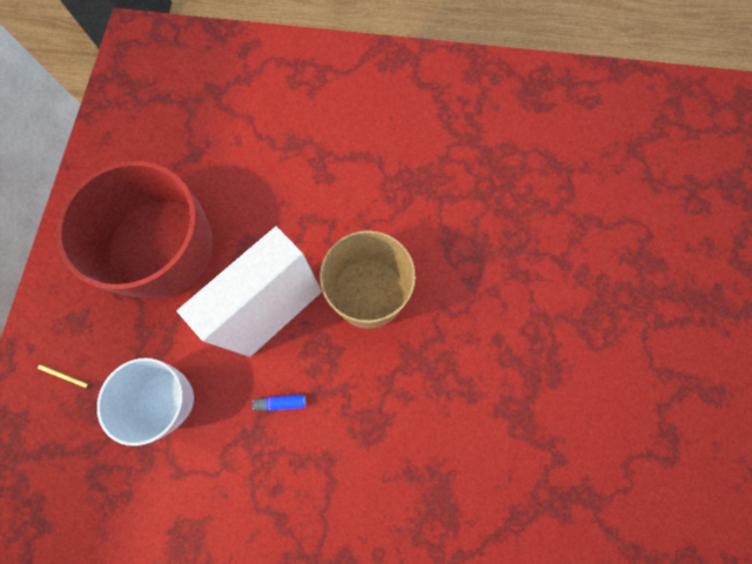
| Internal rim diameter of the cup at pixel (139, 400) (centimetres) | 6.2 centimeters |
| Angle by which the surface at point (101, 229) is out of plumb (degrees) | 9° |
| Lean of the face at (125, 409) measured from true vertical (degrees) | 14° |
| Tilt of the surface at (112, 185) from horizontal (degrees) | 87° |
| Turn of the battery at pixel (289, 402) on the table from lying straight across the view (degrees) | 4° |
